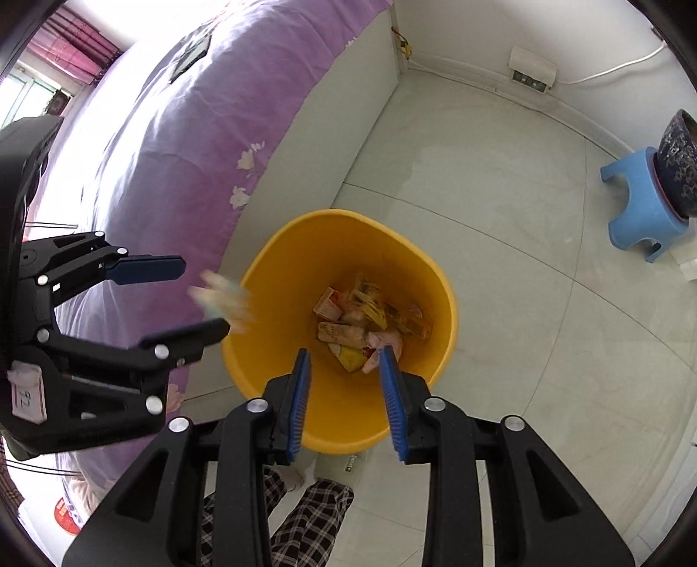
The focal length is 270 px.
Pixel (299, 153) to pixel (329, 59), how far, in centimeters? 18.9 centimeters.
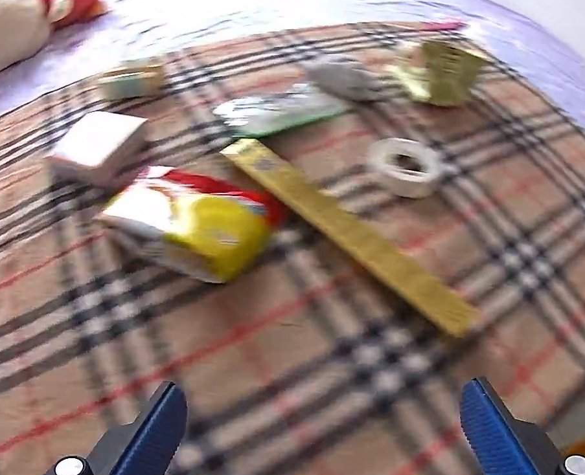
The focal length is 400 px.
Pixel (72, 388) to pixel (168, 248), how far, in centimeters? 7.7 centimeters.
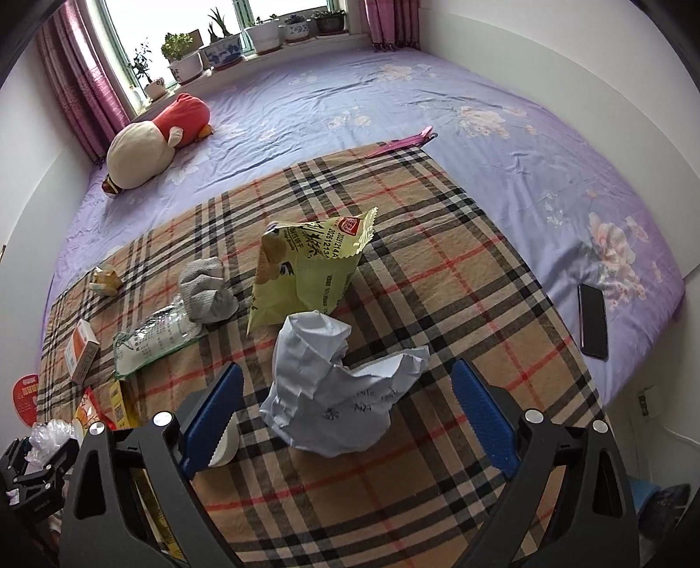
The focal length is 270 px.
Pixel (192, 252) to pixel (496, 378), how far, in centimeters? 24.8 centimeters.
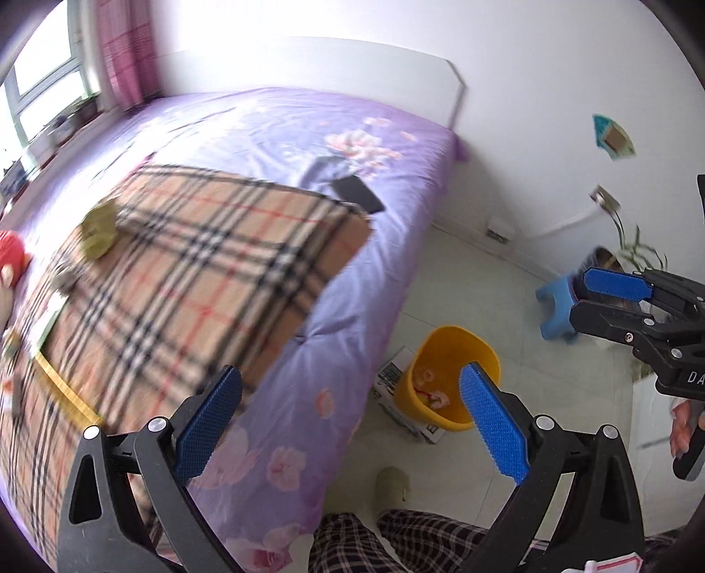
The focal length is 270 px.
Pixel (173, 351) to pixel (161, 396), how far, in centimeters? 3.3 centimeters.
